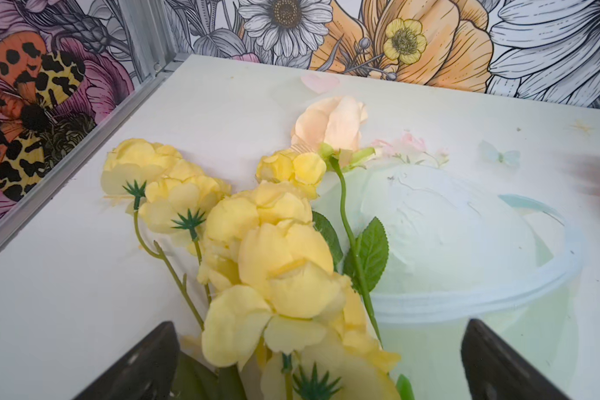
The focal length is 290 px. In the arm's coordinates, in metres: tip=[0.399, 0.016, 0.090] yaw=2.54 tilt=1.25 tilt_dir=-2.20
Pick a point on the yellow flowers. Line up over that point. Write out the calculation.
Yellow flowers: at (277, 265)
Going straight down, the gripper lands at: (319, 362)
Offset right in the image: about -0.018 m
Offset up in the image: about 0.021 m
Image right, in the arm's axes = (cos(yaw), sin(yaw)) = (cos(2.54), sin(2.54)) = (-0.824, 0.566)
Image up, in the arm's axes = (-sin(yaw), cos(yaw)) = (-0.566, -0.824)
Move = offset right * image right + offset up * image up = -0.018 * (-0.824, 0.566) + 0.021 * (-0.566, -0.824) = (0.003, -0.027) m
New position = tip + move = (0.399, 0.016) + (0.003, -0.027) = (0.402, -0.011) m
Length of the move = sqrt(0.003^2 + (-0.027)^2) = 0.027 m
Lined up to begin with (within 0.02 m)? 0.027 >= 0.02, so no
